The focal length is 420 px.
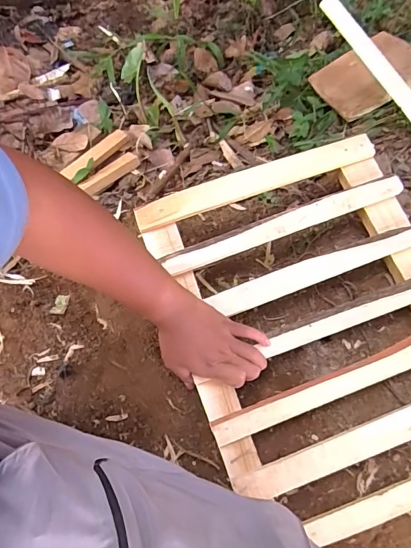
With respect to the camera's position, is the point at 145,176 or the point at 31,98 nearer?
the point at 145,176

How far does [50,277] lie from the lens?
769 mm

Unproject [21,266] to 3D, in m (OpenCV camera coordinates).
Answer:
(-0.374, -0.015, 0.835)

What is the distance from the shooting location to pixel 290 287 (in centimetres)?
62.9

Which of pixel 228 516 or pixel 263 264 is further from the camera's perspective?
pixel 263 264

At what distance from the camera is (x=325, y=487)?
0.586 metres

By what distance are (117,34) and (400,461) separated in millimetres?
1240

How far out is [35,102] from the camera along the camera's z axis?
1096mm

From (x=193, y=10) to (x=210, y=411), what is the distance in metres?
1.160

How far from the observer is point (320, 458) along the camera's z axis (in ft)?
1.771

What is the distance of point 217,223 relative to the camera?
778 mm

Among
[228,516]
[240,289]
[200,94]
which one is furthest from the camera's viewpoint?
[200,94]

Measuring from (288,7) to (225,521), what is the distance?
1.325 metres

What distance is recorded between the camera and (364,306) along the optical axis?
0.610 meters

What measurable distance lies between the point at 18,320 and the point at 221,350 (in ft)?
1.172

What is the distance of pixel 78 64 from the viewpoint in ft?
3.759

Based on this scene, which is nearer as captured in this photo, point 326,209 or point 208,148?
point 326,209

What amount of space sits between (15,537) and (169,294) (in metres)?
0.280

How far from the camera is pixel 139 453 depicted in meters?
0.405

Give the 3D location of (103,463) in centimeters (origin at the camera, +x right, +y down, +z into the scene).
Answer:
(-9.2, 17.0, 36.4)

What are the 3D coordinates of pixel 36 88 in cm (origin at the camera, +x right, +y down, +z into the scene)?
(-44.2, -48.1, 110.2)

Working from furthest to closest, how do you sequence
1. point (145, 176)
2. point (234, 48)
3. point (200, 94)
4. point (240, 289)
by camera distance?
point (234, 48), point (200, 94), point (145, 176), point (240, 289)

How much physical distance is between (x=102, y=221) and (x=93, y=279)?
62mm
